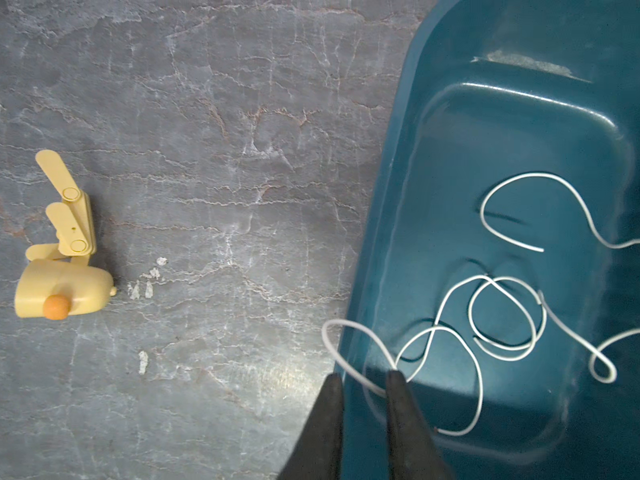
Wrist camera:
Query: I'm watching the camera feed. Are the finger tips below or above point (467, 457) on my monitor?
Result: Above
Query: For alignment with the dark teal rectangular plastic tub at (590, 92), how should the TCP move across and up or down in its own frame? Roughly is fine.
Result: Right: 13 centimetres; up: 9 centimetres
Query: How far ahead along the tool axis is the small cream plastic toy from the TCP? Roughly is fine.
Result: About 7 centimetres
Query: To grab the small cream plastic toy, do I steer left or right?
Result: Left
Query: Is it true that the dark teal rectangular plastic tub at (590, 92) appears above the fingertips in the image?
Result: Yes
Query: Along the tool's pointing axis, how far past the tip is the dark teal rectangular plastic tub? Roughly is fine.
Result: About 11 centimetres
